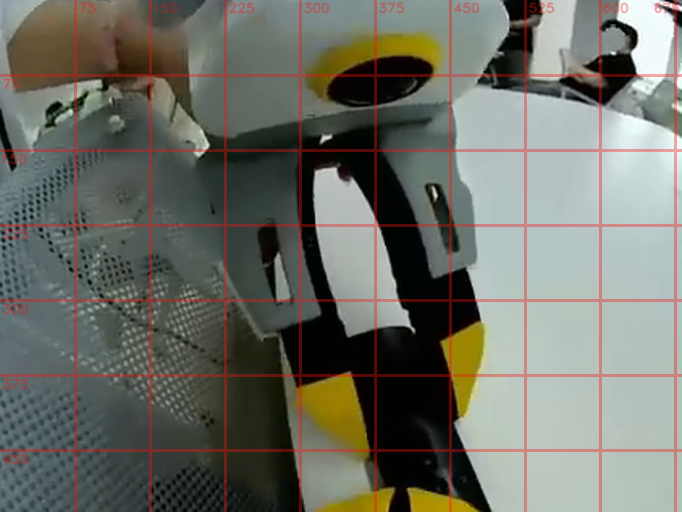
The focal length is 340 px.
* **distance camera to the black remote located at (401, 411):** 14.3 cm
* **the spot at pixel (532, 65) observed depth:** 202.3 cm
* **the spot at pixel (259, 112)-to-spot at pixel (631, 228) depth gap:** 17.2 cm
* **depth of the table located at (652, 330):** 16.0 cm
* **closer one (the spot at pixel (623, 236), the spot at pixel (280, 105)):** The spot at pixel (280, 105)
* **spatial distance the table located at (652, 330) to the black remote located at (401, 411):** 19.0 cm
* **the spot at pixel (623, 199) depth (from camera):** 29.3 cm
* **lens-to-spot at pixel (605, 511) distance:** 8.8 cm
